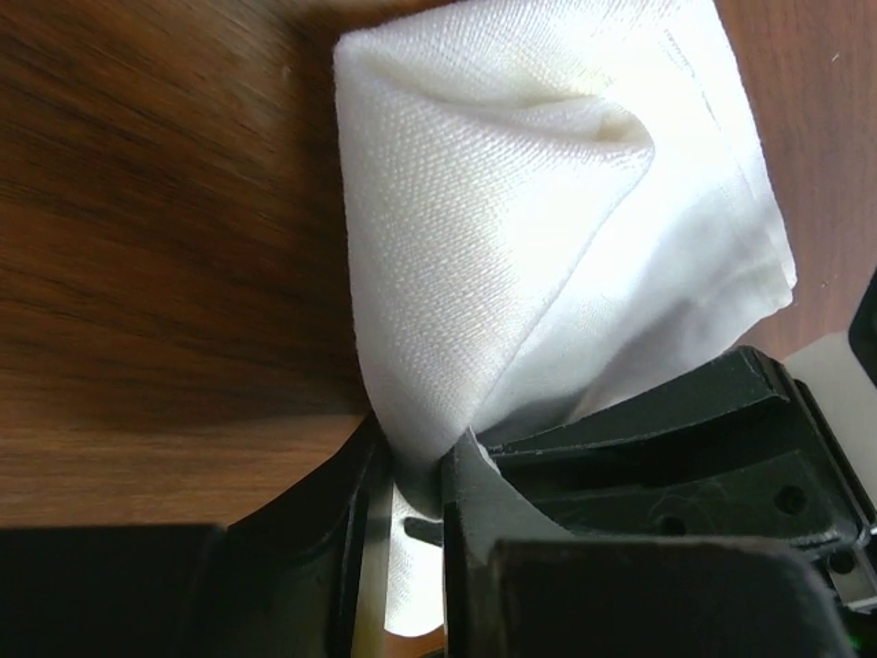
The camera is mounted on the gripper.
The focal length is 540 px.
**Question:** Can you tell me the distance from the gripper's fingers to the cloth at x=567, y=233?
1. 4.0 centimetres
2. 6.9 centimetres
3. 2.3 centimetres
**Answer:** 2. 6.9 centimetres

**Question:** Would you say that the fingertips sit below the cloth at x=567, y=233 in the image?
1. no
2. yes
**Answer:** 2. yes

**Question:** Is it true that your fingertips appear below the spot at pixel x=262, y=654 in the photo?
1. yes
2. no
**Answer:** 2. no

